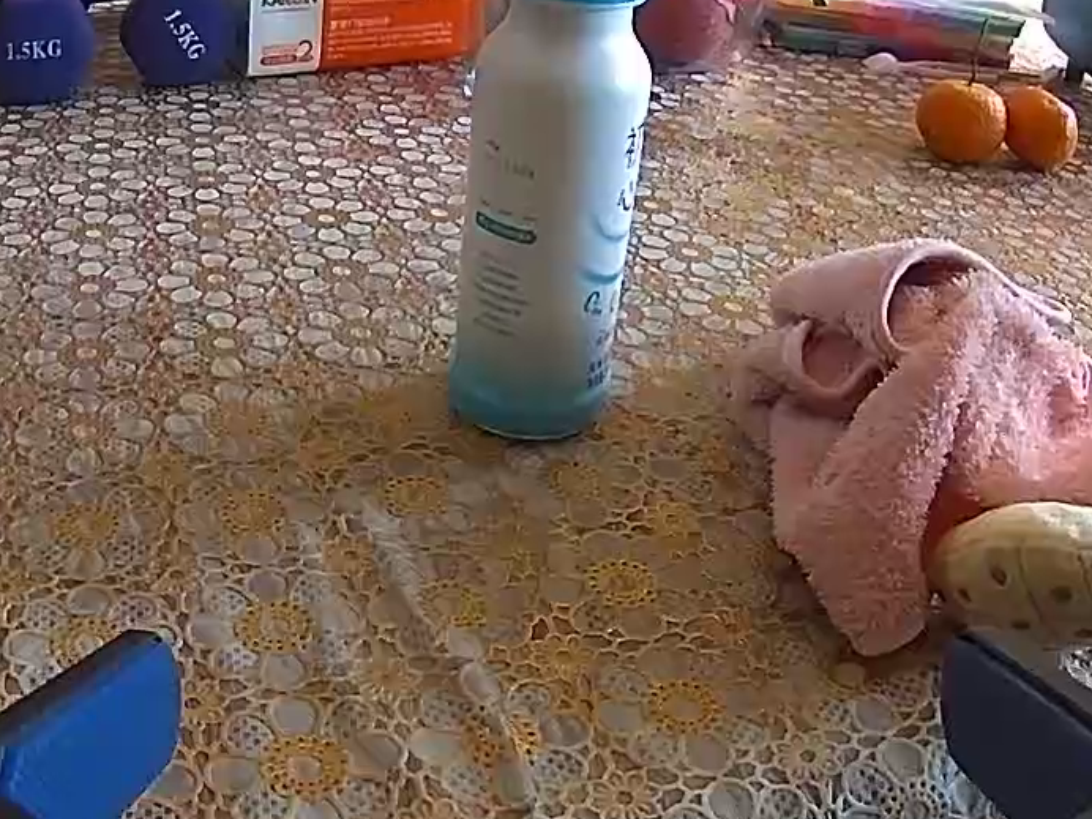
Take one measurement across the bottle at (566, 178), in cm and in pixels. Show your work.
Real span ≈ 4.8 cm
Edge pixels: (468, 167), (637, 187)
Apparent span = √((637 - 468)² + (187 - 167)²) = 170 px
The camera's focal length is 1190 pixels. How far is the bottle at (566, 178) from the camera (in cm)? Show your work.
Depth = focal length · real span / apparent span = 1190 · 4.8 / 170 = 33.6 cm
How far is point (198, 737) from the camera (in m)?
0.261
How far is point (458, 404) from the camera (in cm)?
37.7
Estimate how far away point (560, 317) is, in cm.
35.0
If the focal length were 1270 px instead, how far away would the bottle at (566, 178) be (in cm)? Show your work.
Depth = focal length · real span / apparent span = 1270 · 4.8 / 170 = 35.9 cm
